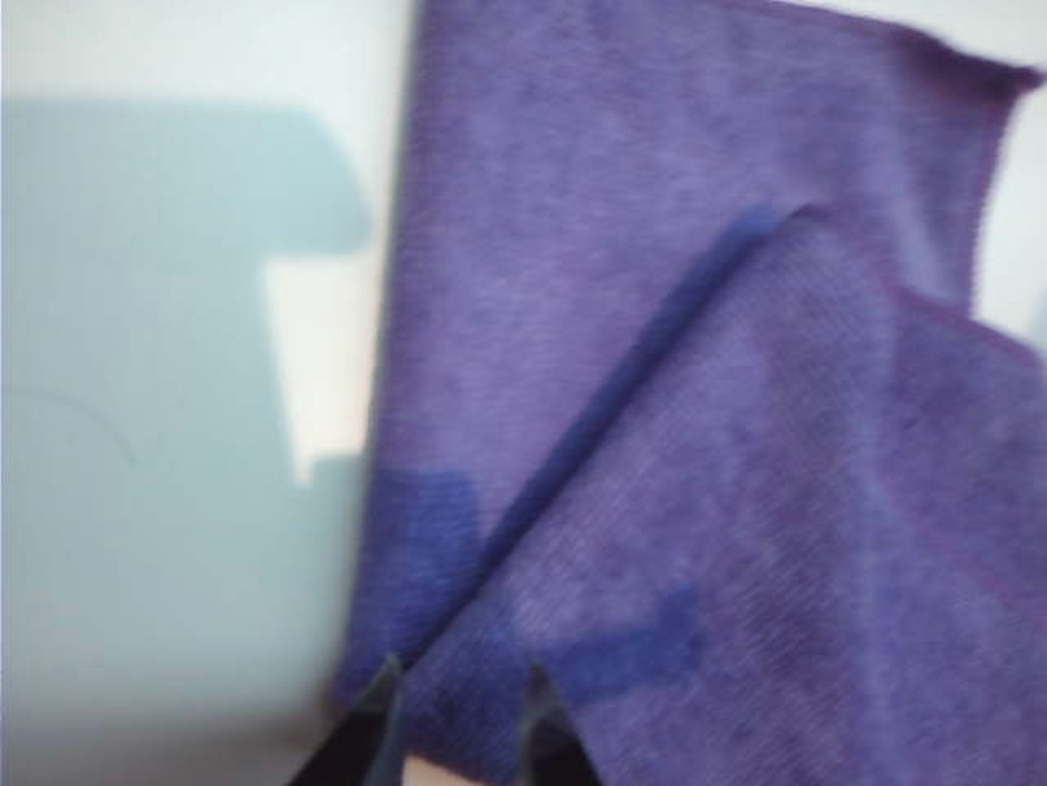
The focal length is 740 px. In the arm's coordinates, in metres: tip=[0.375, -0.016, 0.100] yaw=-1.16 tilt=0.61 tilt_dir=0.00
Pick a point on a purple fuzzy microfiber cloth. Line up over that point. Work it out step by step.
Purple fuzzy microfiber cloth: pixel (707, 459)
Where the gripper would land: (417, 602)
Gap right in the image ≈ 0.056 m
Gap up in the image ≈ 0.029 m
Image right, in the arm's axes = (cos(yaw), sin(yaw)) = (cos(-1.16), sin(-1.16)) = (0.399, -0.917)
Image up, in the arm's axes = (-sin(yaw), cos(yaw)) = (0.917, 0.399)
Move = gap right × image right + gap up × image up = 0.056 × (0.399, -0.917) + 0.029 × (0.917, 0.399) = (0.049, -0.040) m
New position = tip + move = (0.375, -0.016) + (0.049, -0.040) = (0.424, -0.056) m
Distance to move = √(0.049² + (-0.040)²) = 0.063 m
Lined up already (within 0.02 m)? 0.063 ≥ 0.02, so no
